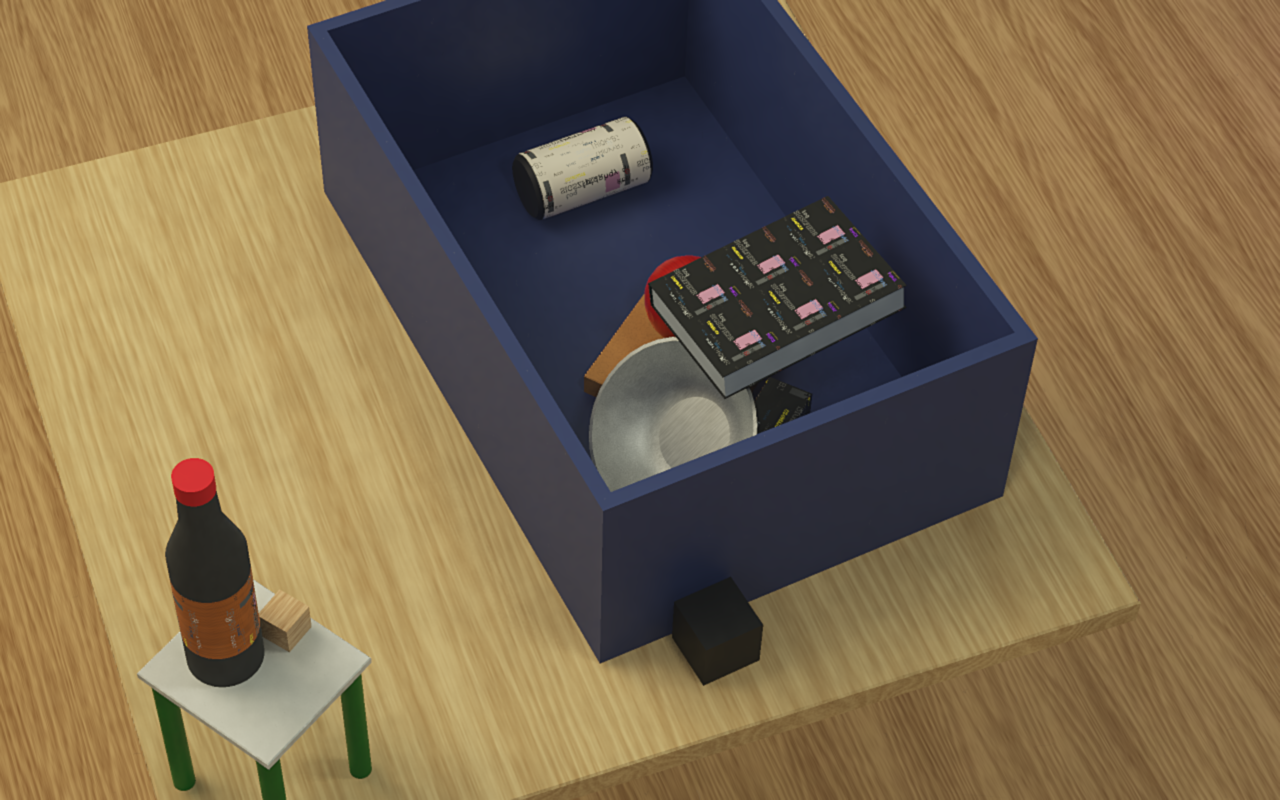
What's the distance to the book at (777, 296) from the camera position?
[A] 226 cm [B] 122 cm [C] 416 cm [D] 66 cm
Answer: [A]
What's the distance to the can at (582, 168) from the camera position?
[A] 119 cm [B] 251 cm
Answer: [B]
What's the distance to the cube at (284, 620) from the camera position?
[A] 381 cm [B] 203 cm [C] 108 cm [D] 718 cm
Answer: [B]
What's the distance to the bottle at (212, 582) from the camera position?
[A] 45 cm [B] 191 cm [C] 93 cm
Answer: [B]
What's the distance to the surface at (73, 537) from the camera position?
[A] 561 cm [B] 306 cm
Answer: [B]
